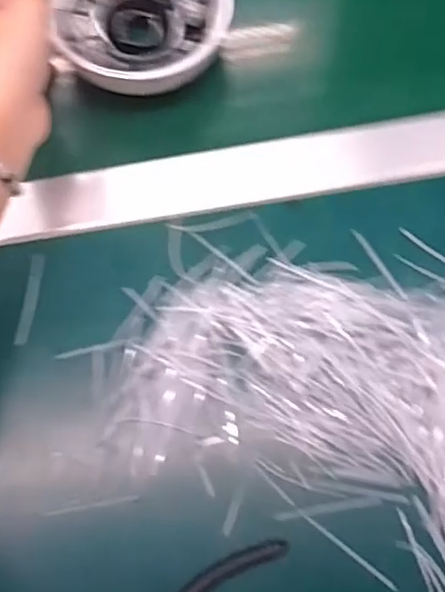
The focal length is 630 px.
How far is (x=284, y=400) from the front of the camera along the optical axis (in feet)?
1.161

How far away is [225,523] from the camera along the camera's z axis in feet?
1.100

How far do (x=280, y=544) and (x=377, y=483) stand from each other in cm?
6.2

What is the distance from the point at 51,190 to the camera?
1.459ft

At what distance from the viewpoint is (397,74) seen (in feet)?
2.304

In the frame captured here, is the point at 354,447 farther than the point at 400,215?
No

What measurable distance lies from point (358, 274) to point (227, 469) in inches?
5.48

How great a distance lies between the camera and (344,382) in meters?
0.355

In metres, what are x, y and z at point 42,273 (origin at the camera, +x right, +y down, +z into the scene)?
(-0.110, -0.013, 0.384)

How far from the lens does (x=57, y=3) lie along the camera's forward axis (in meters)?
0.423

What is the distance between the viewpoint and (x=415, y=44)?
2.239 feet

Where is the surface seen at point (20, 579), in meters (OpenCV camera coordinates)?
(-0.111, 0.156, 0.341)

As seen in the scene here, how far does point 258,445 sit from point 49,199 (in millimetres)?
230

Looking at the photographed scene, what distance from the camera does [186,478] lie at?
344 millimetres

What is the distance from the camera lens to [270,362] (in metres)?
0.359

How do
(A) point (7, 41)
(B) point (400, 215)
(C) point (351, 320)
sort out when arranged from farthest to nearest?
(B) point (400, 215)
(C) point (351, 320)
(A) point (7, 41)

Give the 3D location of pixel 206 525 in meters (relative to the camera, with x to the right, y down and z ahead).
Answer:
(-0.008, 0.125, 0.336)

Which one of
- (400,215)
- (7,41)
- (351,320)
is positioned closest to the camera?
(7,41)

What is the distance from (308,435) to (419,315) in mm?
97

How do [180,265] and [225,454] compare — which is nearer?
[225,454]

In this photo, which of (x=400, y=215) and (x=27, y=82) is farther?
(x=400, y=215)

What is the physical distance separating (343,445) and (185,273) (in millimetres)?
135

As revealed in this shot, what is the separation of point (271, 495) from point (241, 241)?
15.0cm
